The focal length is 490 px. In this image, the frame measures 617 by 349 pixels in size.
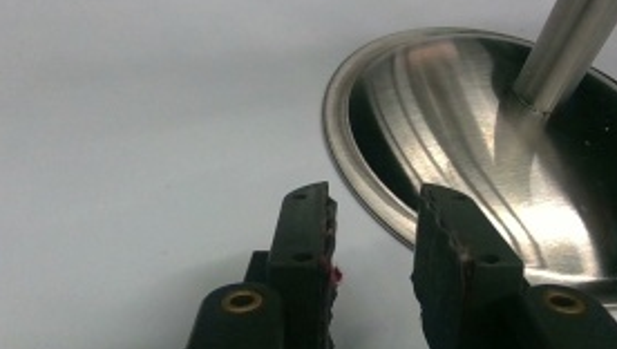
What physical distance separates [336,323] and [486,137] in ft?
0.299

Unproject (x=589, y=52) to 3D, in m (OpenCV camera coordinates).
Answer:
(0.086, -0.037, 0.147)

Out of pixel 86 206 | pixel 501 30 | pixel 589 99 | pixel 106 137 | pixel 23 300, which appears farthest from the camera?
pixel 501 30

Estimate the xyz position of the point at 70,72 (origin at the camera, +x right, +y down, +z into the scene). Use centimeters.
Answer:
(-8.7, -3.7, 18.5)

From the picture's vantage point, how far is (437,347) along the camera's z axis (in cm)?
8.4

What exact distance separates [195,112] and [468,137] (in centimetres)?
9.7

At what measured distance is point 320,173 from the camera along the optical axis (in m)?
0.161

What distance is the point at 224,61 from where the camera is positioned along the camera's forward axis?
20.0cm

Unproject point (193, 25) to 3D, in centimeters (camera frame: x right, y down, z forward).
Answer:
(-4.9, -6.3, 21.5)

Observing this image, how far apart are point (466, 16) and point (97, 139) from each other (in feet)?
0.611

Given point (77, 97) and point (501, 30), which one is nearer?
point (77, 97)

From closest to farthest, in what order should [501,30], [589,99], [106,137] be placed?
[106,137] → [589,99] → [501,30]

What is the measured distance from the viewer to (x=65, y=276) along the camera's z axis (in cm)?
12.6

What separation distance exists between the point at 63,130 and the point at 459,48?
0.161 meters

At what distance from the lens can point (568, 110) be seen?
18.5 centimetres

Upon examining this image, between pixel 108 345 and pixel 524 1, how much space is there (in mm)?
267

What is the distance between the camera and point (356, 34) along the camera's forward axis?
226 millimetres

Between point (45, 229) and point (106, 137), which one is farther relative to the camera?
point (106, 137)

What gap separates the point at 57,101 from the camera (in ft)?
0.565

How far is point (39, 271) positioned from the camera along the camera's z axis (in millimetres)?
126

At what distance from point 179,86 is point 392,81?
81mm

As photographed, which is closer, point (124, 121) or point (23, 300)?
point (23, 300)

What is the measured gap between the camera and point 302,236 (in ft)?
0.273
